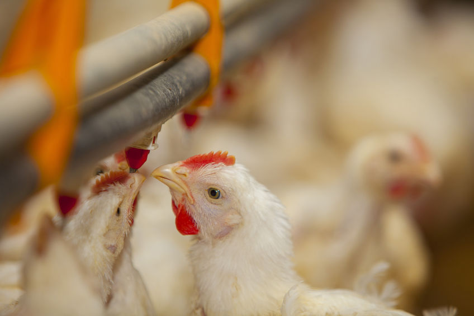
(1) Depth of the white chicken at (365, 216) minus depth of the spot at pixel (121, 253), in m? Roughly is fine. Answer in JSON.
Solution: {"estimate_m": 0.25}
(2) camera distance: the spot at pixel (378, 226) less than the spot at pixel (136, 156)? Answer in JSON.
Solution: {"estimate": false}
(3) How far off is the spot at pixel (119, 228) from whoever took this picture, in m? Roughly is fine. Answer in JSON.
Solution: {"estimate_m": 0.38}
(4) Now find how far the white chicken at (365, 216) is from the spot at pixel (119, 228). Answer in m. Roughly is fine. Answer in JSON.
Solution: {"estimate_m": 0.32}
